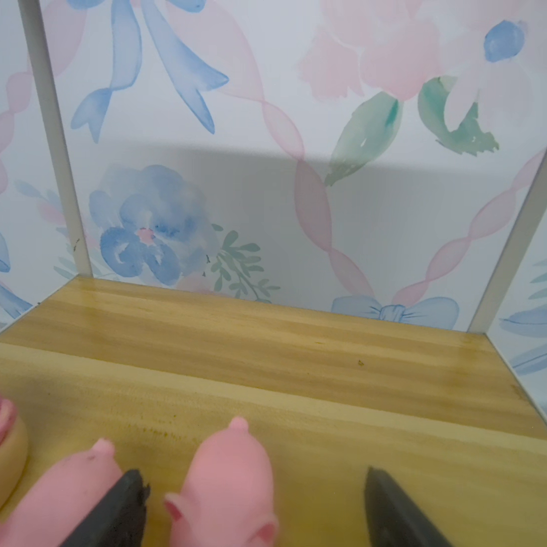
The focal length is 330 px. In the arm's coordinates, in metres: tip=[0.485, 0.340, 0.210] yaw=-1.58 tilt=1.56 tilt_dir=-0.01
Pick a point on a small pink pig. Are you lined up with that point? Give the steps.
Small pink pig: pixel (224, 511)
Spot straight below the gripper: (260, 503)
Error right in the picture ≈ -0.010 m
Error up in the picture ≈ -0.003 m
Picture right, in the arm's axes = (cos(yaw), sin(yaw)) = (cos(-1.58), sin(-1.58)) = (-0.009, -1.000)
Picture up, in the arm's axes = (-sin(yaw), cos(yaw)) = (1.000, -0.009)
Move = error right × picture right + error up × picture up = -0.010 × (-0.009, -1.000) + (-0.003) × (1.000, -0.009) = (-0.003, 0.010) m
Target = tip + move = (0.485, 0.340) + (-0.003, 0.010) = (0.482, 0.350) m
Length of the move = √((-0.003)² + 0.010²) = 0.010 m
Lined up (within 0.02 m)? 0.010 < 0.02, so yes
